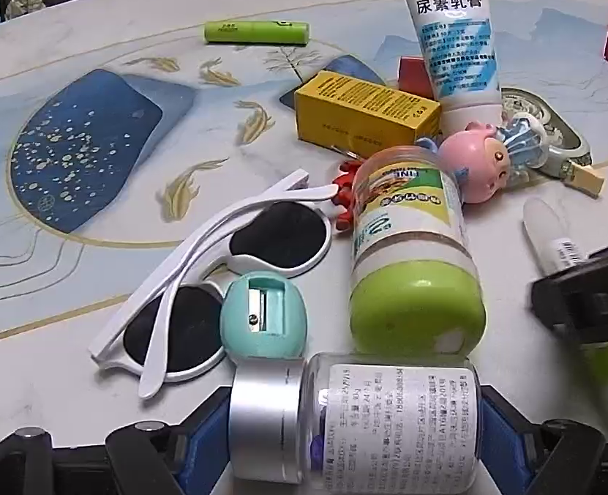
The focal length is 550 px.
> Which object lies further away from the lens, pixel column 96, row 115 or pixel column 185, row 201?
Pixel column 96, row 115
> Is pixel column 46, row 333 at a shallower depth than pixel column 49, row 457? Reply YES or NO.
NO
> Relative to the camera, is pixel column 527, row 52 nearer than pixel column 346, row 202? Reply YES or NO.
NO
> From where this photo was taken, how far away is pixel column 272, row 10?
45.7 cm
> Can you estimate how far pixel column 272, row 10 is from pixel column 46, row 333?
35.7 cm
